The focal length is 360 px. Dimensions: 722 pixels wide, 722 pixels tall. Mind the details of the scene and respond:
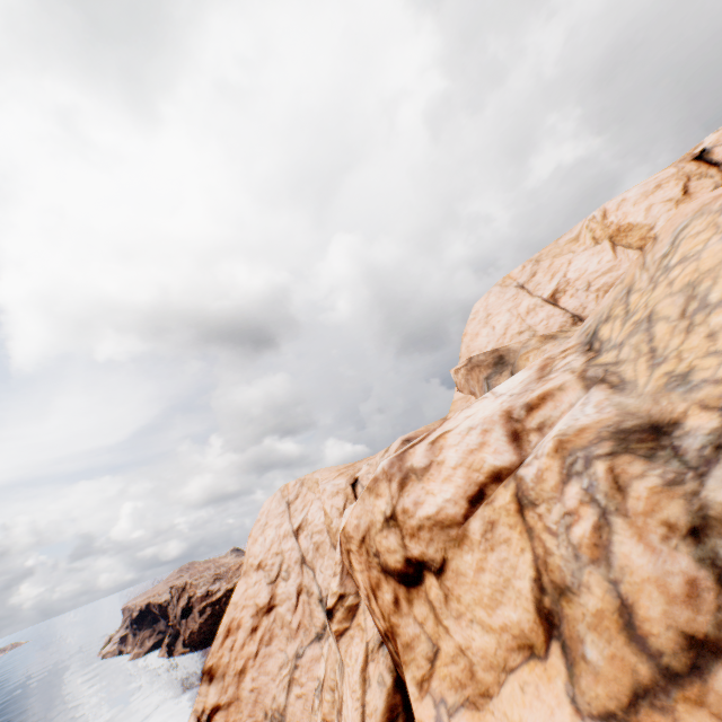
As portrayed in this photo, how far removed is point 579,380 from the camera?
1129cm

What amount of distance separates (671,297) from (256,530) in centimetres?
5160

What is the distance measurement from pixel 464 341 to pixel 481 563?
30.2 meters

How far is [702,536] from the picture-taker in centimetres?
668

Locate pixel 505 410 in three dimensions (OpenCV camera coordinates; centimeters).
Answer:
(493, 167, 1227)

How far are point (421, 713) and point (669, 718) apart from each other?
751 cm

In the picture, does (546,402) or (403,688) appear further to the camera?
(403,688)

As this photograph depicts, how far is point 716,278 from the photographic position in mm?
8883

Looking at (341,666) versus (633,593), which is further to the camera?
(341,666)

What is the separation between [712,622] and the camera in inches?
250

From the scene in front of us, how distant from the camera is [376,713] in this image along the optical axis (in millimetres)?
15242

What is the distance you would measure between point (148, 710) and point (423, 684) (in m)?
83.3

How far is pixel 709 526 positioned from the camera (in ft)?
21.8

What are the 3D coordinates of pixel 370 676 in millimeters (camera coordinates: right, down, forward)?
(437, 14371, 16453)

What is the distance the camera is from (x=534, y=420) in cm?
1164

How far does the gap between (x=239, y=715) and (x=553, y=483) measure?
47.7 metres

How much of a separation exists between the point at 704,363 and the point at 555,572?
6.07 m

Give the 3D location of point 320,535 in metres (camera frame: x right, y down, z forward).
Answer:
(-4.49, 19.54, 40.47)

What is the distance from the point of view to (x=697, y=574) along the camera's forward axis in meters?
6.61

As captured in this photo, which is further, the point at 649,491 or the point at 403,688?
the point at 403,688

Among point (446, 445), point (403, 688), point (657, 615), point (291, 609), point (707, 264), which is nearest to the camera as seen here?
point (657, 615)

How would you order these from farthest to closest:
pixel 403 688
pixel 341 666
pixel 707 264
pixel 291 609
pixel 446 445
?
pixel 291 609 → pixel 341 666 → pixel 403 688 → pixel 446 445 → pixel 707 264

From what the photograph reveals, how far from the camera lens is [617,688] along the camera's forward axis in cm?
710
